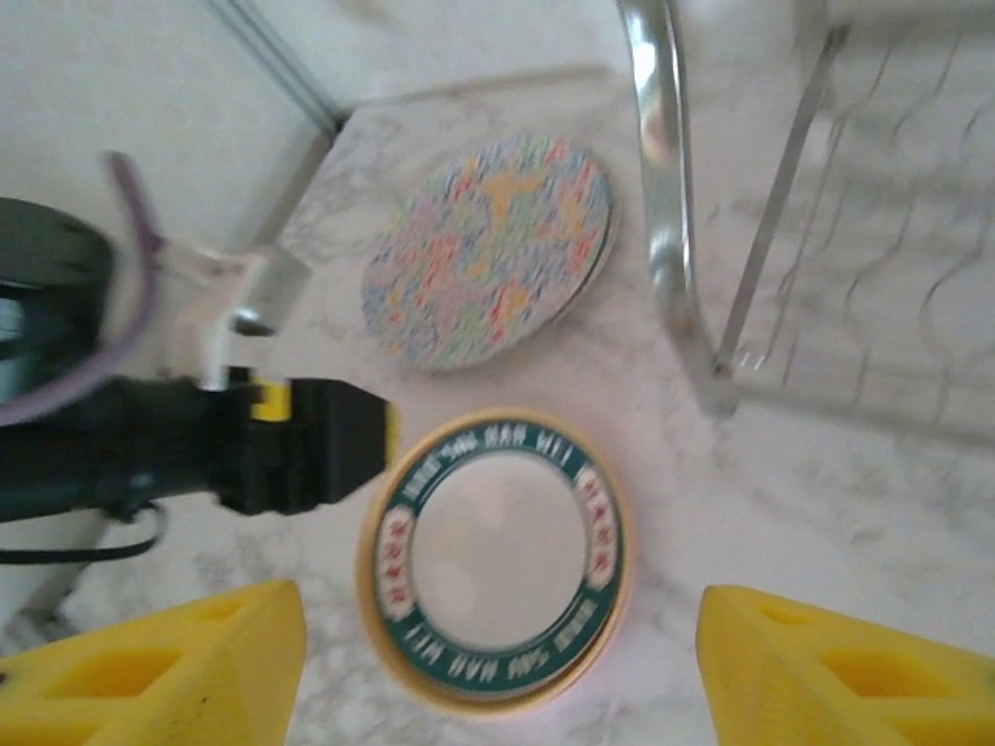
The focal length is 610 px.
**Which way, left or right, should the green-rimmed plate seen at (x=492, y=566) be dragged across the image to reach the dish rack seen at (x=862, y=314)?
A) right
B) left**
A) right

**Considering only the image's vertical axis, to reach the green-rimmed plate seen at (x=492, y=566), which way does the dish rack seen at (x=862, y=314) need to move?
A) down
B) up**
A) down

